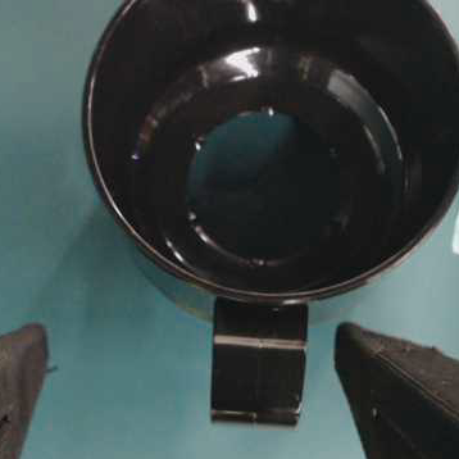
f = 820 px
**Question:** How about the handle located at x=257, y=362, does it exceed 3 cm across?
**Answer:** no

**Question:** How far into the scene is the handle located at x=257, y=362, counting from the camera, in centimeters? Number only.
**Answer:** 14.5

